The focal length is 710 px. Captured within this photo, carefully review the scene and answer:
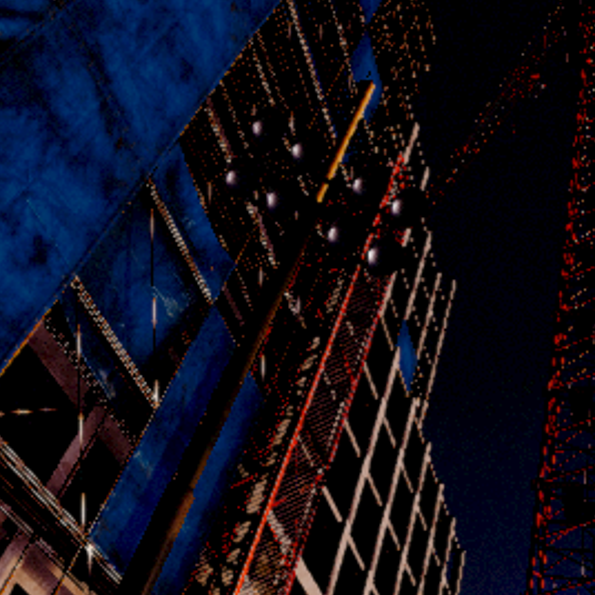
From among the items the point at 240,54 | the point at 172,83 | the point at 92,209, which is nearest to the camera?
the point at 92,209

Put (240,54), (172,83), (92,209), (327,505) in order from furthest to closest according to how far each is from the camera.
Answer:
(327,505), (240,54), (172,83), (92,209)

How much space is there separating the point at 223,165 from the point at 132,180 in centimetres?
524

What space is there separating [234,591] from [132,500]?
13.0 feet

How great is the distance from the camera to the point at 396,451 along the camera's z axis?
39842 millimetres

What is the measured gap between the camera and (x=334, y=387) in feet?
87.8

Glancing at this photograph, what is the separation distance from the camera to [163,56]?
63.5 ft

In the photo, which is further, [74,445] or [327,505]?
[327,505]

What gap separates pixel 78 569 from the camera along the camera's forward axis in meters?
15.6

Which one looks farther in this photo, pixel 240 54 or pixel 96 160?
pixel 240 54

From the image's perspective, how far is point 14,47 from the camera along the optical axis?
14.6 meters

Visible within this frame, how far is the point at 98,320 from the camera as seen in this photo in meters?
15.8

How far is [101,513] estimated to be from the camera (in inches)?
584

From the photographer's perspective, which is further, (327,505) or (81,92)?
(327,505)

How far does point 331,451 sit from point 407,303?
34.6 metres

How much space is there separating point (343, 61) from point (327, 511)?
1935 centimetres

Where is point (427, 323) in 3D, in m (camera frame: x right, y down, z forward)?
(10.73, 2.58, 61.85)

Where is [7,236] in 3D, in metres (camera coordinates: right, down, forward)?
(-5.60, -1.12, 13.64)

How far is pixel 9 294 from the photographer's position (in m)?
13.5

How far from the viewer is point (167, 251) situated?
19182 mm

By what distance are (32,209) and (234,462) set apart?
31.0 ft

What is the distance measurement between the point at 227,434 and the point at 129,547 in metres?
5.23

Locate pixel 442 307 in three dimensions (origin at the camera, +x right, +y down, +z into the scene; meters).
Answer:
(13.27, 1.44, 68.66)
